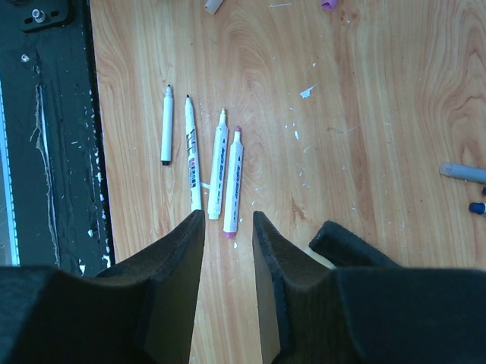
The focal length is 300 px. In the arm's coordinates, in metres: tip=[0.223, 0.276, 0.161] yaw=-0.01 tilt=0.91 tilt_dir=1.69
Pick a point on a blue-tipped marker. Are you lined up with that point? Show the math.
Blue-tipped marker: pixel (478, 208)
Where the gripper would land if lowered vertically: (259, 204)
Gap right in the picture ~ 0.191 m
Gap up in the picture ~ -0.001 m
Picture right, in the arm's axes = (cos(yaw), sin(yaw)) = (cos(-0.01), sin(-0.01)) = (1.000, -0.010)
Picture up, in the arm's axes = (-sin(yaw), cos(yaw)) = (0.010, 1.000)
Move = gap right * picture right + gap up * picture up = 0.191 * (1.000, -0.010) + (-0.001) * (0.010, 1.000) = (0.191, -0.003) m
New position = tip + move = (0.223, 0.276) + (0.191, -0.003) = (0.414, 0.273) m
Distance to move = sqrt(0.191**2 + (-0.003)**2) = 0.191 m
Lined up (within 0.02 m)? 0.191 >= 0.02, so no
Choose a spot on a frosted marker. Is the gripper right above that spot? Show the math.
Frosted marker: pixel (215, 200)
Where the gripper would land if lowered vertically: (259, 204)
Gap right in the picture ~ -0.042 m
Gap up in the picture ~ 0.005 m
Picture right, in the arm's axes = (cos(yaw), sin(yaw)) = (cos(-0.01), sin(-0.01)) = (1.000, -0.010)
Picture up, in the arm's axes = (-sin(yaw), cos(yaw)) = (0.010, 1.000)
Move = gap right * picture right + gap up * picture up = -0.042 * (1.000, -0.010) + 0.005 * (0.010, 1.000) = (-0.042, 0.005) m
New position = tip + move = (0.223, 0.276) + (-0.042, 0.005) = (0.181, 0.281) m
Distance to move = sqrt((-0.042)**2 + 0.005**2) = 0.042 m
Lined up (within 0.02 m)? 0.042 >= 0.02, so no
